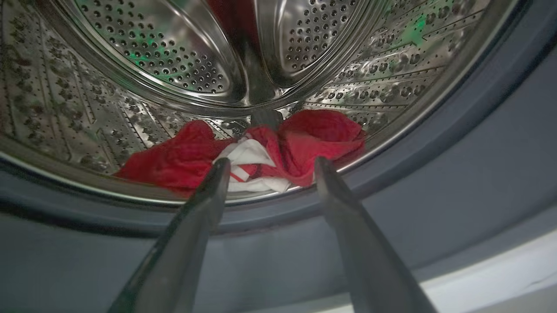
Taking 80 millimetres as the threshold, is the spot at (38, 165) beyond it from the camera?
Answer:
Yes
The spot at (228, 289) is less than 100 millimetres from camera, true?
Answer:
No
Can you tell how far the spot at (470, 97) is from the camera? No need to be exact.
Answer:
~126 millimetres
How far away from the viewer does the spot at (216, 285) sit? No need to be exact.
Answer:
~131 millimetres
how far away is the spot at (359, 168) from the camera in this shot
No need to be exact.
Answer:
~171 millimetres
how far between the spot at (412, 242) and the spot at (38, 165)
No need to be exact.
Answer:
~228 millimetres
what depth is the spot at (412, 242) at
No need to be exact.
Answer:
~117 millimetres
